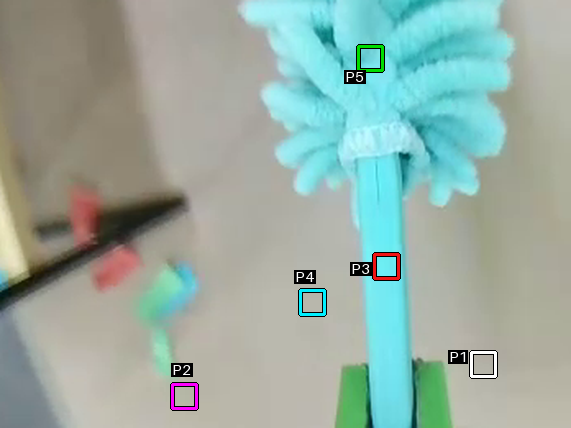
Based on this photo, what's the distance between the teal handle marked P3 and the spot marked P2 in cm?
37.8cm

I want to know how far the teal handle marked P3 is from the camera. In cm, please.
12.3cm

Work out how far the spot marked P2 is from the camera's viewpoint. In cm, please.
46.1cm

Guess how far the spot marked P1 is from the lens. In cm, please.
36.9cm

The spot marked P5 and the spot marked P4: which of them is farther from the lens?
the spot marked P4

